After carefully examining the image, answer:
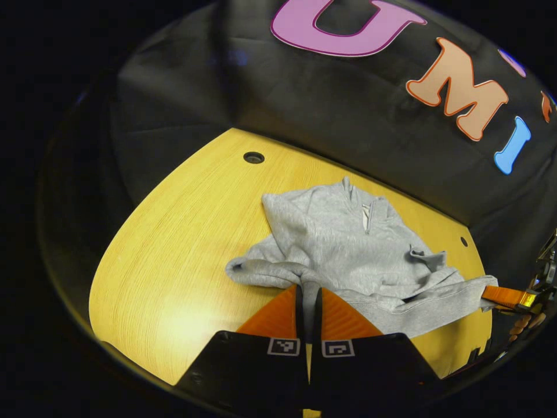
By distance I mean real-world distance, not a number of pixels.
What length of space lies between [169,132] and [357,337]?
2.007 feet

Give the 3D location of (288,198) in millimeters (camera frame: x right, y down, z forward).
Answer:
(18, -23, 364)

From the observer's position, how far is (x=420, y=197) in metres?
0.502

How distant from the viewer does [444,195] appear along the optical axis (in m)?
0.442

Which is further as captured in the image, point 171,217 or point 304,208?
point 304,208

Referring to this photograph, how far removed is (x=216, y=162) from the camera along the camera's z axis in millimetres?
410

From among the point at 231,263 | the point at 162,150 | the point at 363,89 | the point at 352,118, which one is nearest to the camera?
the point at 231,263

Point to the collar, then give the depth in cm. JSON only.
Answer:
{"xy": [371, 202], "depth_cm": 43.2}

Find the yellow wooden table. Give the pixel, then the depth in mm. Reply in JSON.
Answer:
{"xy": [174, 244], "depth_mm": 257}

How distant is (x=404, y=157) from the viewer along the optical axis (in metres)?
0.400

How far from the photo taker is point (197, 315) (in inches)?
7.64

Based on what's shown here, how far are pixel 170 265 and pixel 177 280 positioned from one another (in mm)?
27

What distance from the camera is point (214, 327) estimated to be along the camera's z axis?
0.188m

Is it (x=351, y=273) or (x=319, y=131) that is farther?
(x=319, y=131)

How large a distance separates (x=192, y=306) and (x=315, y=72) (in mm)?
527

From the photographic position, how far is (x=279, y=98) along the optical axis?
369 mm

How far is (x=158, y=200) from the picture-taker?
11.86 inches

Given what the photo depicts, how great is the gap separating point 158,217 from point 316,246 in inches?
10.66

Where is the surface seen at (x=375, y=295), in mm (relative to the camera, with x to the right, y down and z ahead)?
(144, 153, 229)
